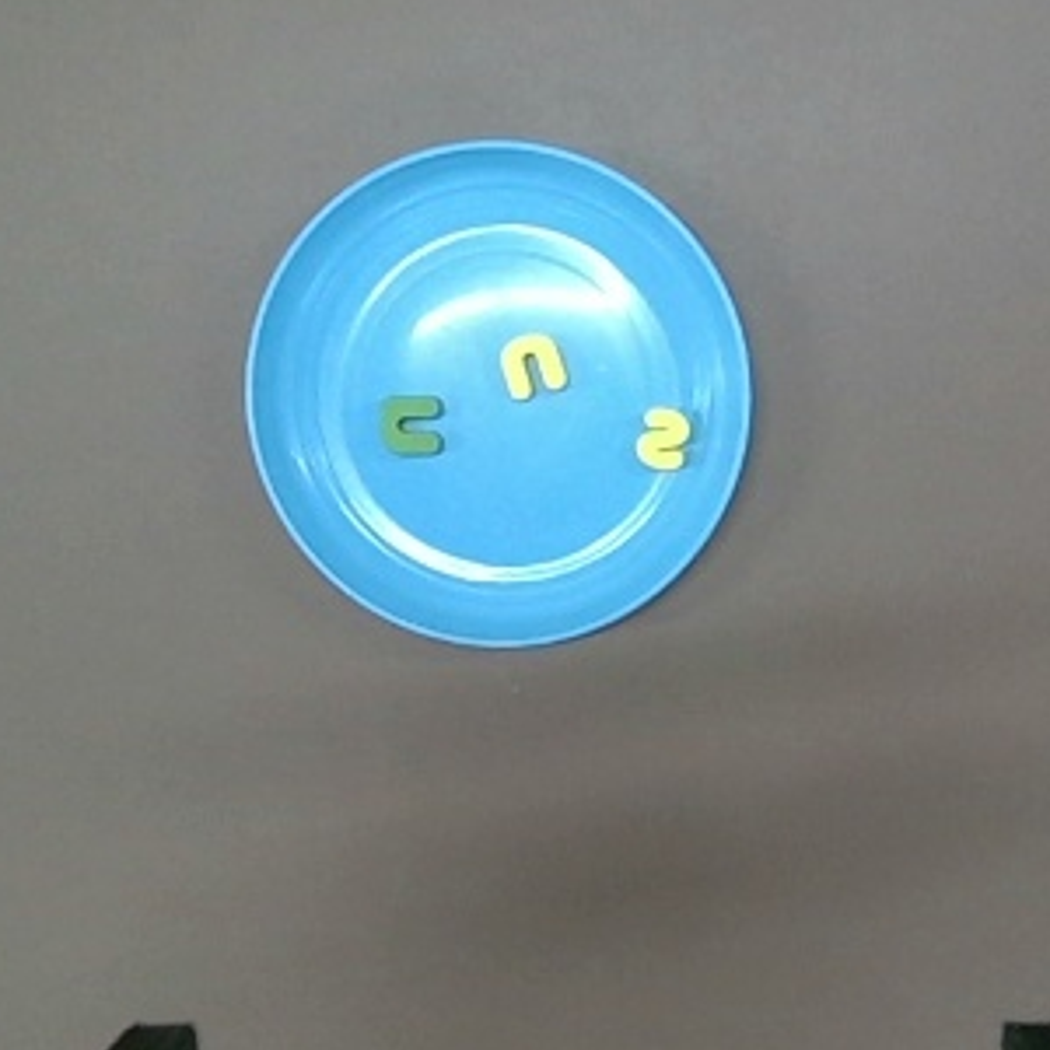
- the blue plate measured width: 7.8 inches
